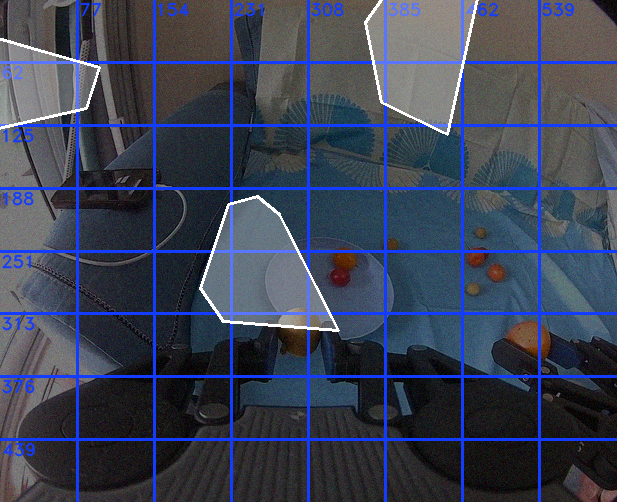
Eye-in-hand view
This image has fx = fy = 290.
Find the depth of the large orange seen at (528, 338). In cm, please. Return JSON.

{"answer_cm": 13.8}

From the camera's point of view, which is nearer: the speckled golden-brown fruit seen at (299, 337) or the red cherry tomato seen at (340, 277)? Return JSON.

{"answer": "speckled golden-brown fruit"}

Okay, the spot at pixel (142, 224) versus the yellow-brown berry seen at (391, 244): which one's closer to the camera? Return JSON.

{"answer": "spot at pixel (142, 224)"}

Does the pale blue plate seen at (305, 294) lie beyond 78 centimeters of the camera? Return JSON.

{"answer": false}

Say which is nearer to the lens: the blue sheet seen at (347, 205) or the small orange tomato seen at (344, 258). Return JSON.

{"answer": "small orange tomato"}

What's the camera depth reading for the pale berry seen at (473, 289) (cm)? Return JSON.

{"answer_cm": 44.5}

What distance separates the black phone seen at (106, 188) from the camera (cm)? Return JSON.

{"answer_cm": 29.3}

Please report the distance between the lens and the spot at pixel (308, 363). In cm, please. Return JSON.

{"answer_cm": 35.0}

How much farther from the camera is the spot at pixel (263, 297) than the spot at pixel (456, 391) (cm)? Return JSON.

{"answer_cm": 34.8}

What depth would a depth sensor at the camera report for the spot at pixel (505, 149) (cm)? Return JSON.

{"answer_cm": 63.5}

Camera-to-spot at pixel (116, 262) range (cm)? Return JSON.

{"answer_cm": 25.1}

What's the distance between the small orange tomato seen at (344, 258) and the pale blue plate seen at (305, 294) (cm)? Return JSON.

{"answer_cm": 8.8}

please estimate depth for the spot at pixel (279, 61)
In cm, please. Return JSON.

{"answer_cm": 57.4}

